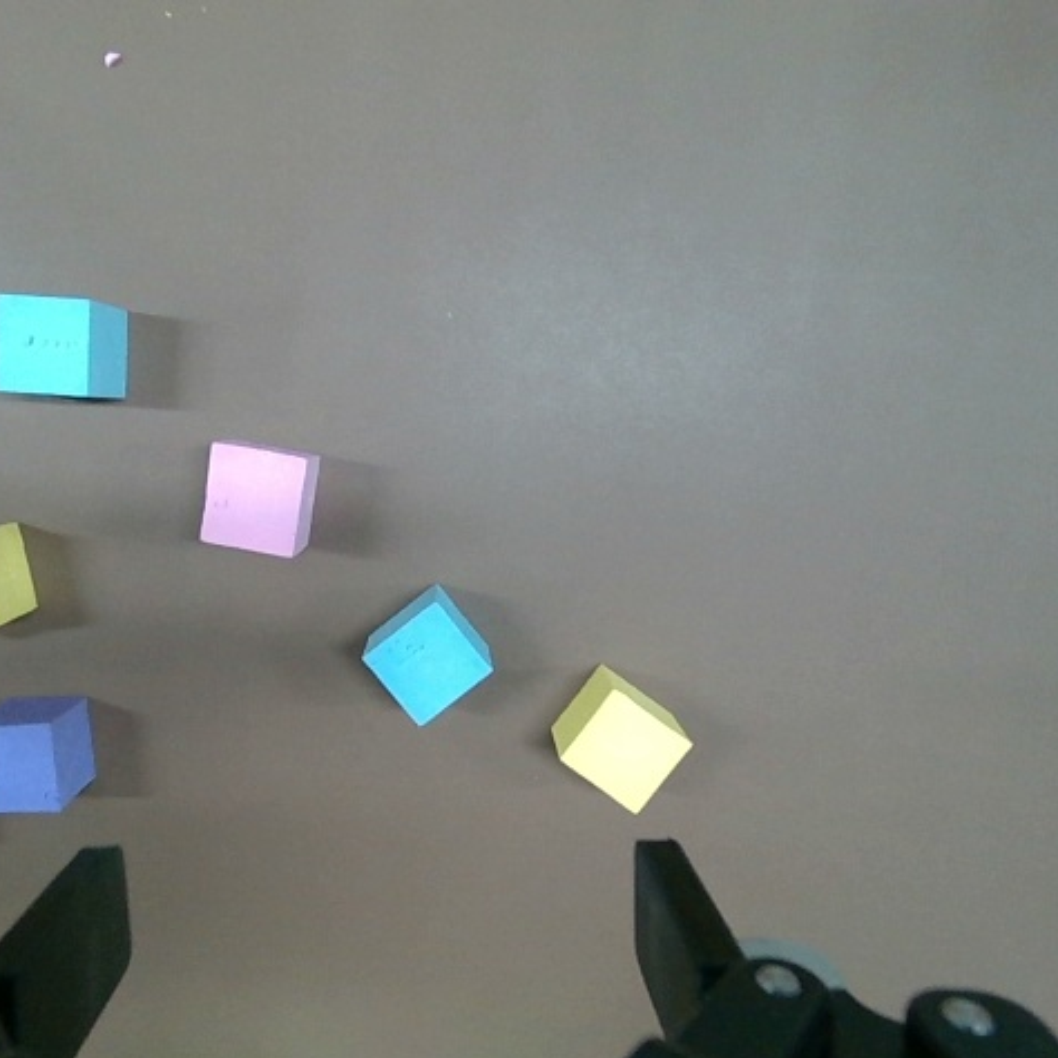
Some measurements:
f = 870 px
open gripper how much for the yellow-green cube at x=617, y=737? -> 7.7 centimeters
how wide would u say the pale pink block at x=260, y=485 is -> 6.5 centimeters
